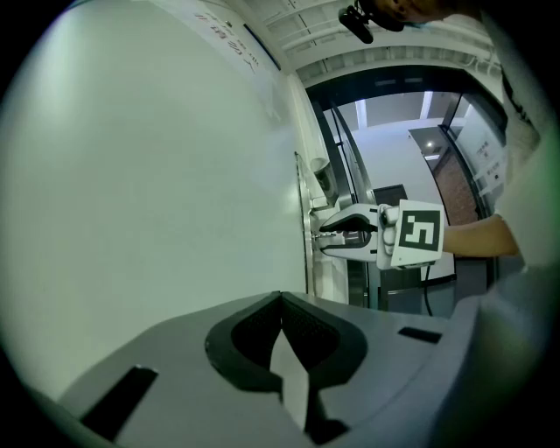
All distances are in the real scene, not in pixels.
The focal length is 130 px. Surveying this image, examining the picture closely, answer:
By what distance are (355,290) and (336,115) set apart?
1220 mm

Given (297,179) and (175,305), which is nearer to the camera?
(175,305)

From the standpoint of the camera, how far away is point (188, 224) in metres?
0.072

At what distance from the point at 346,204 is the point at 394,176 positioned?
143.66 inches

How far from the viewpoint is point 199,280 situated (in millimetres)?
72

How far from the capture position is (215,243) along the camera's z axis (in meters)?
0.088

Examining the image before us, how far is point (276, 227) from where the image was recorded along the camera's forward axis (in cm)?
16.4

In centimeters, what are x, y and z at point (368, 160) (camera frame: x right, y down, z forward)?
(251.6, -181.9, 309.3)

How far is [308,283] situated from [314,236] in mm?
88

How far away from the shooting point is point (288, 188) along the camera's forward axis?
21.3cm

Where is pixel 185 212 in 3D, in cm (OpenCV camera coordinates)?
(-5.8, -0.8, 7.1)

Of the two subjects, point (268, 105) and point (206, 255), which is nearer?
point (206, 255)

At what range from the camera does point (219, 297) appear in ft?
0.265

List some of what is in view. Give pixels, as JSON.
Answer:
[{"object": "lit hallway", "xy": [395, 131]}]

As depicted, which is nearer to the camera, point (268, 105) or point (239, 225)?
point (239, 225)

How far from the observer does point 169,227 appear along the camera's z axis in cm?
6.1

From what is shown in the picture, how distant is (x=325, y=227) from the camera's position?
0.780 feet
